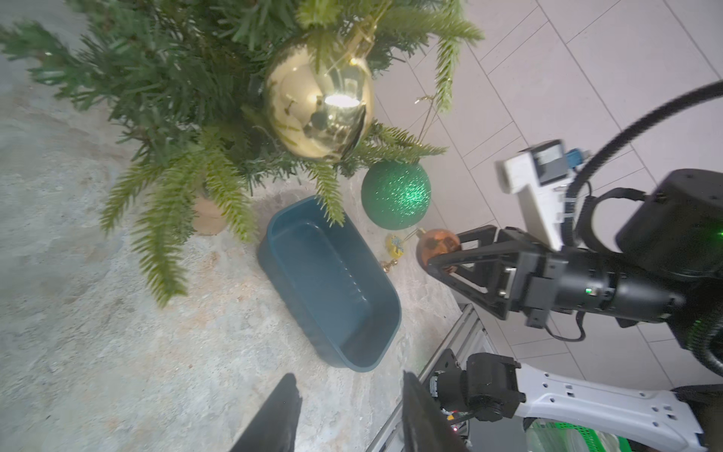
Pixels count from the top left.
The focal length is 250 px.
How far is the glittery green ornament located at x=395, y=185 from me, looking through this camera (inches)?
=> ~7.4 in
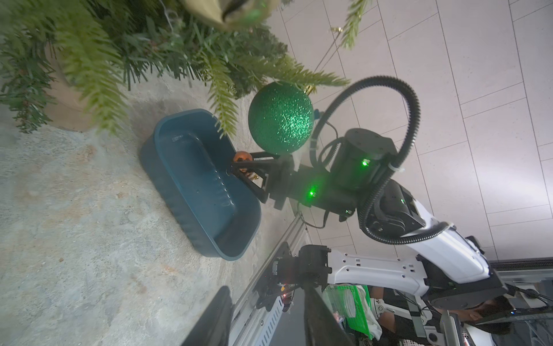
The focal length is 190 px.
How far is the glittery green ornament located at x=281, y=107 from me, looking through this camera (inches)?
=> ~6.3 in
